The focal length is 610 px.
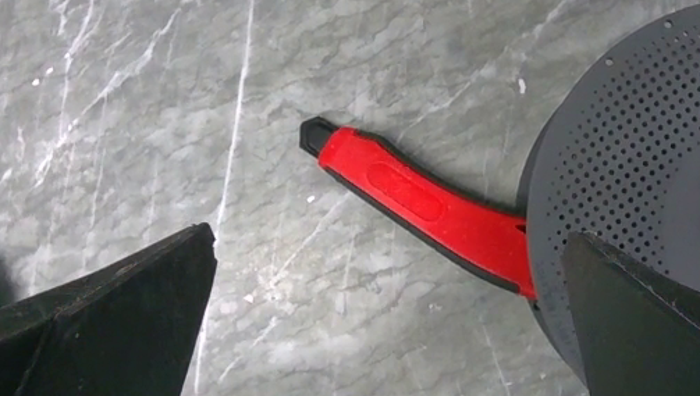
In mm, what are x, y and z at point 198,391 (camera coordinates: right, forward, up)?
(-80, 339, -104)

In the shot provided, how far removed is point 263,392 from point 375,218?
0.360ft

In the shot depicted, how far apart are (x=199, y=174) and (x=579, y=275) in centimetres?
25.5

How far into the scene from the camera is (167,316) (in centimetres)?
12.8

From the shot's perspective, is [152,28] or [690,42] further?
[152,28]

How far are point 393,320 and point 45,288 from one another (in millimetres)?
198

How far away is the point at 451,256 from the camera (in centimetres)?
30.2

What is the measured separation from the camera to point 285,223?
1.102ft

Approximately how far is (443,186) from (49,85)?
0.239m

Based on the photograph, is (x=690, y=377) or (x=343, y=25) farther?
(x=343, y=25)

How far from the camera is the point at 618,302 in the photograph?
10.7cm

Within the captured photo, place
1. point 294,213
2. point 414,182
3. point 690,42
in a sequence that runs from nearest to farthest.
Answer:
point 690,42
point 414,182
point 294,213

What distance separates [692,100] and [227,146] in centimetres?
23.7

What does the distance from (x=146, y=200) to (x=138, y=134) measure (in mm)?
39

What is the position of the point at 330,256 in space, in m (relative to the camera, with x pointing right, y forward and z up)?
(-0.010, 0.330, -0.031)

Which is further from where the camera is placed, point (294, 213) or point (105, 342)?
point (294, 213)

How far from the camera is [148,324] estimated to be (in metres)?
0.119

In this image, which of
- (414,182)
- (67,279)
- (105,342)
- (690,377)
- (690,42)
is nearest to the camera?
(690,377)

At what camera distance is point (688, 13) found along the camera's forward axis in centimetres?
24.0

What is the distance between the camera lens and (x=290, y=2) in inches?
13.51

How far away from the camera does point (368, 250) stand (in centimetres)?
32.7

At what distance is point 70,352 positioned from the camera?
93mm

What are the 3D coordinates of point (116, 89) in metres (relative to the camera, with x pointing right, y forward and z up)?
(-0.134, 0.359, 0.063)
